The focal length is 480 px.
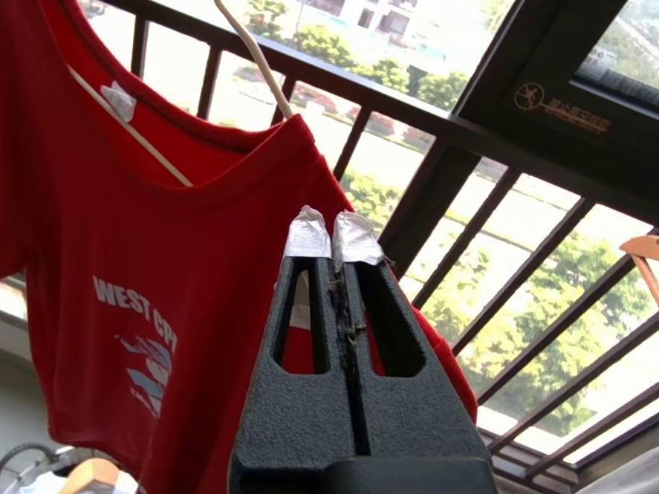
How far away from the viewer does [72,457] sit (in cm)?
81.2

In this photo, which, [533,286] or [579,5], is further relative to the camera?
[533,286]

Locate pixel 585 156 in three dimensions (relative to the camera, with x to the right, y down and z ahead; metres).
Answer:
(0.323, -0.115, 0.651)

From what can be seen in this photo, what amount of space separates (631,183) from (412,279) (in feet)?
1.07

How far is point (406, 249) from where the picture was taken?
0.78 m

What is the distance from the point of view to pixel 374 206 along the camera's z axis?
762 mm

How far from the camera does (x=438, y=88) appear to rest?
0.66m

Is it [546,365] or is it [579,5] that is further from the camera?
[546,365]

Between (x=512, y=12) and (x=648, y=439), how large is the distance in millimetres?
734

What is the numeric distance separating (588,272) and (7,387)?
116.6cm

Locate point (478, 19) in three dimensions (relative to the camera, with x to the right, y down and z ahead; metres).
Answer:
(0.178, -0.275, 0.607)

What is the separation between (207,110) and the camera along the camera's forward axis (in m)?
0.72

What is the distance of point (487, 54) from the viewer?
632 millimetres

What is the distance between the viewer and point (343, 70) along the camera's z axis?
0.64 m

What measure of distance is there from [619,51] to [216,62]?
0.50 meters

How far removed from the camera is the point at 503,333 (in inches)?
33.33

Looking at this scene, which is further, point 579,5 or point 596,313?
point 596,313

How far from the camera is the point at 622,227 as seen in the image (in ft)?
2.32

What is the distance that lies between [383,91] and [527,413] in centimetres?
65.2

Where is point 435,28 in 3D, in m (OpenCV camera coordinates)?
(0.128, -0.266, 0.609)

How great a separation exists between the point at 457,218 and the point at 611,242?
8.35 inches
